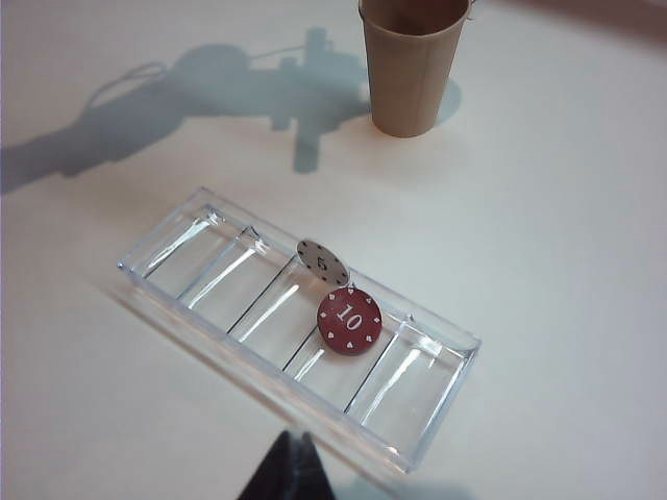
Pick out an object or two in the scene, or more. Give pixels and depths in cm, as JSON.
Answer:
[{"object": "red chip", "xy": [349, 321], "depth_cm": 27.4}, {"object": "tray", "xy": [208, 328], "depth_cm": 28.8}]

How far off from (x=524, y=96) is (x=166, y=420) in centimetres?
36.3

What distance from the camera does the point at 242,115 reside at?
0.401m

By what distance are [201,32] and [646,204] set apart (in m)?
0.420

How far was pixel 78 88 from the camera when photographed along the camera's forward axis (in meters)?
0.430

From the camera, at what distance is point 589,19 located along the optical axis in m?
0.460

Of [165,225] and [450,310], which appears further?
[165,225]

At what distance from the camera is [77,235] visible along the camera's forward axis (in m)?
0.334

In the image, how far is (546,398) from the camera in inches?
10.19

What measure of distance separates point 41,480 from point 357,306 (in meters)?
0.189

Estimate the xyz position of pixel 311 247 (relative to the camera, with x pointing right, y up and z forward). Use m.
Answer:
(-0.017, 0.001, 0.281)

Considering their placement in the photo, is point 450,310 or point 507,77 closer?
point 450,310

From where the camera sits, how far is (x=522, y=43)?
44.3cm

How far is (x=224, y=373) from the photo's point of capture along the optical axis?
27.3 cm

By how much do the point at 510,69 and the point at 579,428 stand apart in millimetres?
307

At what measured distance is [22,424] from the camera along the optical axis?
261 mm

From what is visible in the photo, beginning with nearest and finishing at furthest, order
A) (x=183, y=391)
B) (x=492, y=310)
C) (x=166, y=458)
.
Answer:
(x=166, y=458)
(x=183, y=391)
(x=492, y=310)

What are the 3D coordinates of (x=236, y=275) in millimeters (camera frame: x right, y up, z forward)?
(-68, -18, 310)
